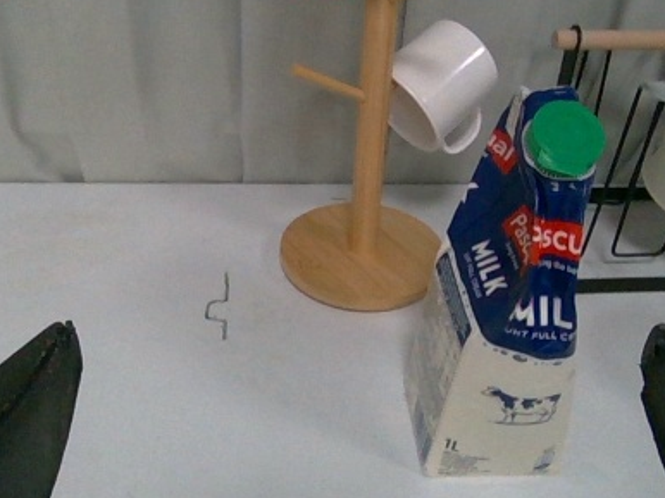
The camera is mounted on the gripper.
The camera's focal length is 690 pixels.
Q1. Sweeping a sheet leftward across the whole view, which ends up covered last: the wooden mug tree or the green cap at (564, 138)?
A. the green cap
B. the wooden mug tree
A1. B.

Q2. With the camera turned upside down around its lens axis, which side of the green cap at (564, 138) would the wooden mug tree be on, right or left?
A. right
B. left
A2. A.

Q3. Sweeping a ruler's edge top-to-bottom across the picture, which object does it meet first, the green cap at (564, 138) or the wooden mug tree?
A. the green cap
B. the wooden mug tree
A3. A.

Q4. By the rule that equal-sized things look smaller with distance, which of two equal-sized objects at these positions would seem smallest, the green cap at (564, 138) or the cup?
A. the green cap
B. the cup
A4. B.

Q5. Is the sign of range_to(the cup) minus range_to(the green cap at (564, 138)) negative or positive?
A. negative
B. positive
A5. B.

